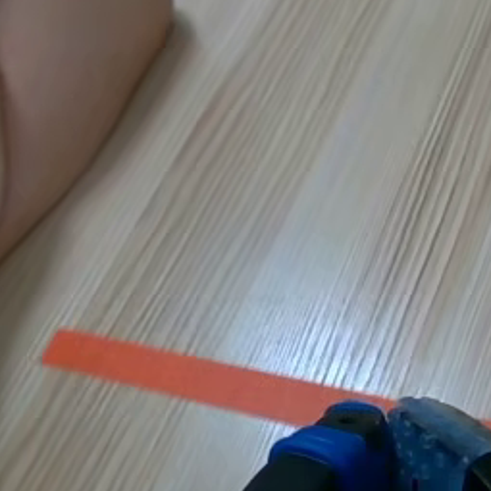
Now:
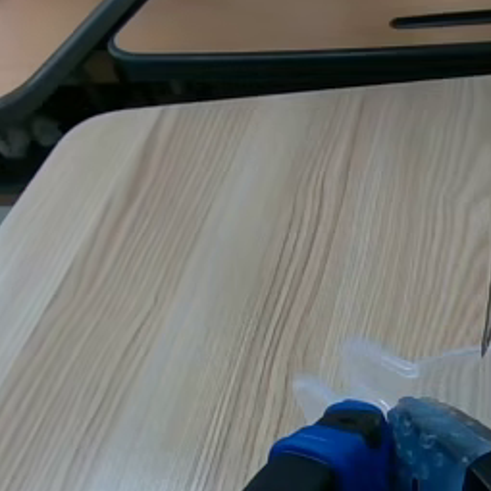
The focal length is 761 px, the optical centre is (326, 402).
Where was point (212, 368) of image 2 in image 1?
out of view
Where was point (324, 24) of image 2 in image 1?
out of view
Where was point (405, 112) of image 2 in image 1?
out of view
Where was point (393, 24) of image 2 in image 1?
out of view
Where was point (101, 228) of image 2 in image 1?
out of view
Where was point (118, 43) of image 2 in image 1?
out of view
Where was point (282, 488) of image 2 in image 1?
on the gripper
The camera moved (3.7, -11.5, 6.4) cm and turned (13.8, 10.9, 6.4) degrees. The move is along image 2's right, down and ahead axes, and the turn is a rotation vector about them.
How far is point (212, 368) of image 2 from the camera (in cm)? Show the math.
Same point in image 1: out of view, so can't triangulate
Depth ≈ 39.1 cm
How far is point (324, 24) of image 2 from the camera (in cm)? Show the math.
Same point in image 1: out of view, so can't triangulate
Depth ≈ 64.2 cm
